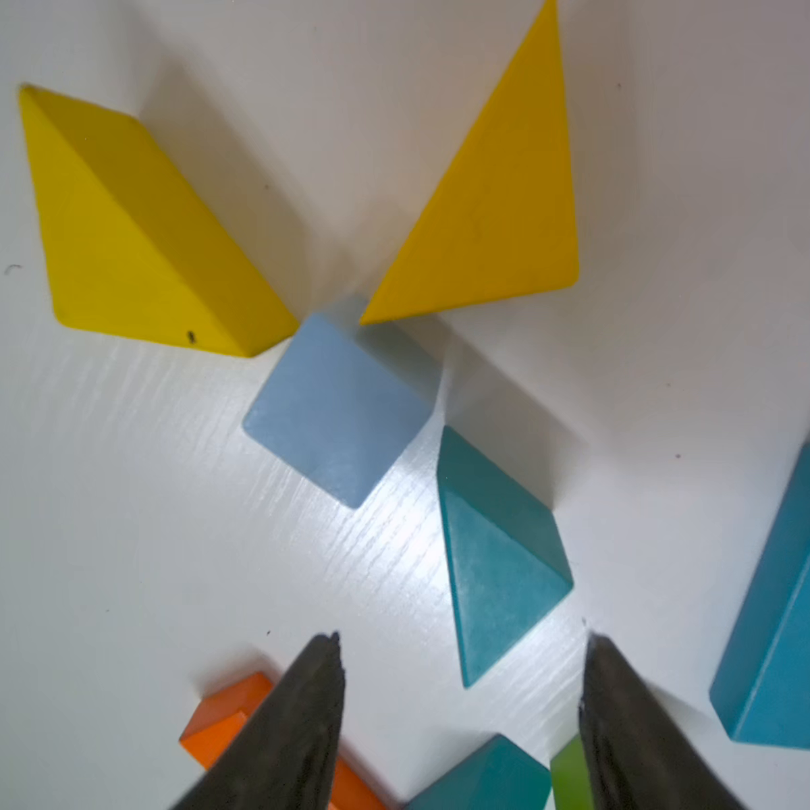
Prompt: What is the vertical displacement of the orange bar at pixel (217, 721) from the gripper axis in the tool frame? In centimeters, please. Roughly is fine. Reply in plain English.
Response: I'd say 6 cm down.

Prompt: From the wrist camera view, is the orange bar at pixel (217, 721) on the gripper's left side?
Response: Yep

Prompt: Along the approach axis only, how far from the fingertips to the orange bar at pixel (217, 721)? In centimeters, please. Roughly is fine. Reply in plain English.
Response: Something like 2 cm.

